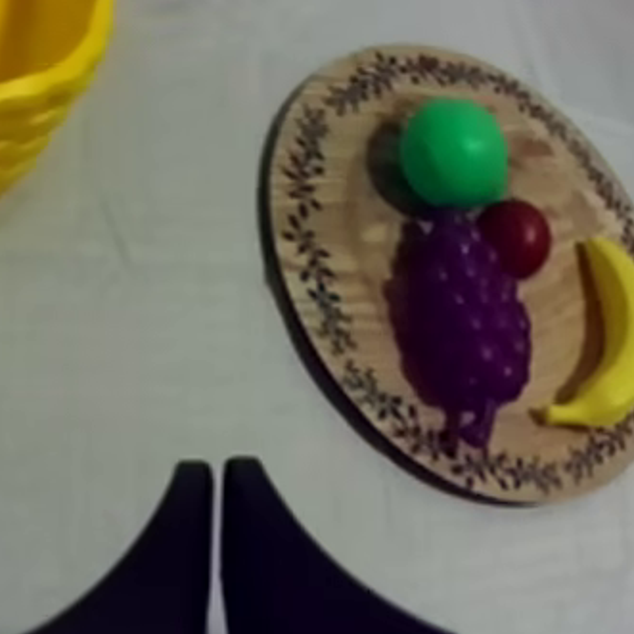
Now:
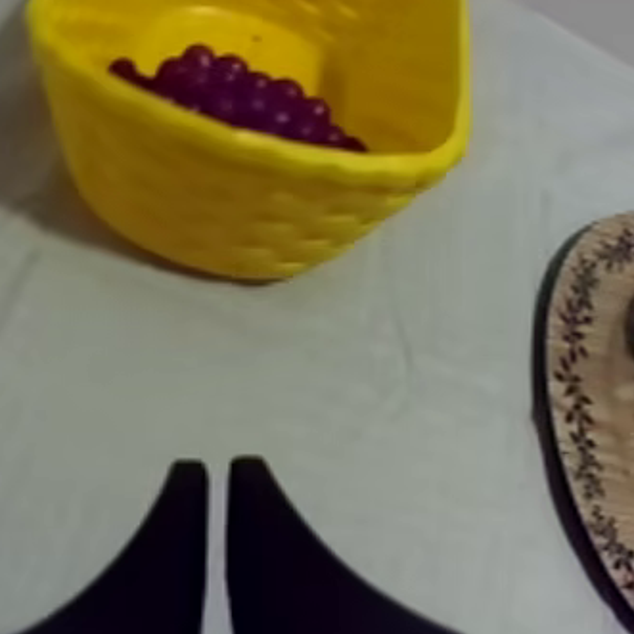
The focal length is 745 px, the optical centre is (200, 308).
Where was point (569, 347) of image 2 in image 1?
[298, 203]
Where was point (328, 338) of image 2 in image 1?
[33, 252]
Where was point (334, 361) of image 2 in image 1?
[42, 273]
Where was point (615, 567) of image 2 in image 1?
[380, 418]
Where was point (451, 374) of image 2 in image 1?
[167, 258]
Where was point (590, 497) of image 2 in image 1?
[341, 351]
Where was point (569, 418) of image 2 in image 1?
[305, 276]
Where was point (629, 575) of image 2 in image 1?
[398, 422]
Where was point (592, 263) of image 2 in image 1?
[320, 111]
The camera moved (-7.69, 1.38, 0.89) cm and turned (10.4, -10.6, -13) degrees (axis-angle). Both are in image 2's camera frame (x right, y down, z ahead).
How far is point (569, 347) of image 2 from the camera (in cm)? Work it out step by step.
In image 1: (298, 203)
Lens distortion: too large to triangulate
Depth ≈ 37.7 cm
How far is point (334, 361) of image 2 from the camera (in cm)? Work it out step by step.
In image 1: (42, 273)
Lens distortion: small
Corrected for the turn = (42, 273) rotated by (-10.4, 10.6, 13) degrees = (177, 389)
Shift in x = 177 − 334 = -157 px
Pixels from centre = 177 − 200 = -23 px
Depth = (focal length × move right − pixels from centre × move ahead) ÷ shift = (745 × (-7.69) − (-23) × 0.89) ÷ (-157) = (-5729.05 − (-20.47)) ÷ (-157) = -5708.58 ÷ (-157) = 36.4 cm
